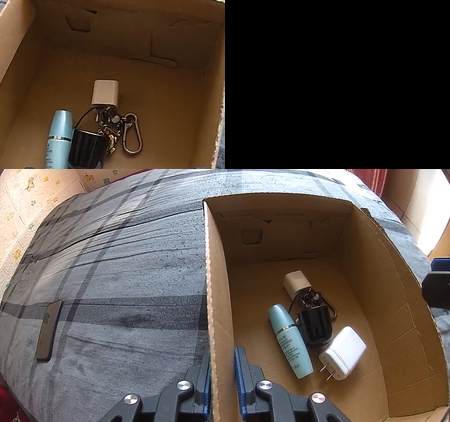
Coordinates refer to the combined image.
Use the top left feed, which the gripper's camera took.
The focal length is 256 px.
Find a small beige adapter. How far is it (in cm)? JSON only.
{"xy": [105, 93], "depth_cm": 27.1}
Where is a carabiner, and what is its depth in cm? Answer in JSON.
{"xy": [126, 144], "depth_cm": 27.1}
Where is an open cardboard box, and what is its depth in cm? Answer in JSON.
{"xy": [221, 82], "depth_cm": 18.2}
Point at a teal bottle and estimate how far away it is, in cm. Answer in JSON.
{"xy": [58, 150], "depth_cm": 25.1}
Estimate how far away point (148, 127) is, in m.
0.276
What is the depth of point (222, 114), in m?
0.158
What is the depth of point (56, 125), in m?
0.264
